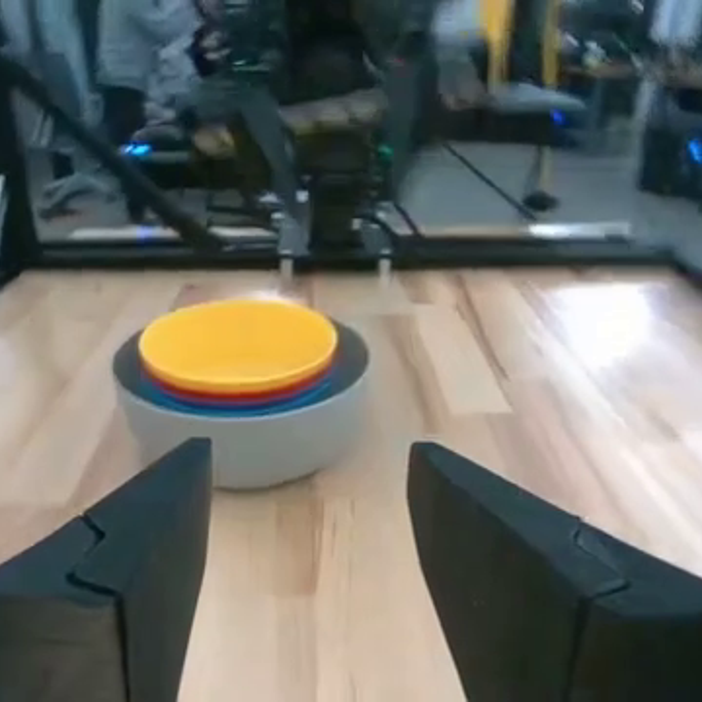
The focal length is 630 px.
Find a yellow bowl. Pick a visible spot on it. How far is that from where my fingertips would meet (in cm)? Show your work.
Where the fingertips would meet: at (325, 463), depth ≈ 10.9 cm
Yellow bowl: at (236, 342), depth ≈ 41.1 cm
Ahead = object depth - fingertip depth = 41.1 - 10.9 = 30.2 cm
Right of the fingertips ≈ -2.8 cm
Down from the fingertips ≈ -2.7 cm
Straight-line distance = sqrt(ahead^2 + right^2 + down^2) = sqrt(30.2^2 + (-2.8)^2 + (-2.7)^2) = 30.4 cm
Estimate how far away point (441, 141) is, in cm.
36.9
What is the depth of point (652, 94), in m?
4.075
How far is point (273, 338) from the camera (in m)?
0.406
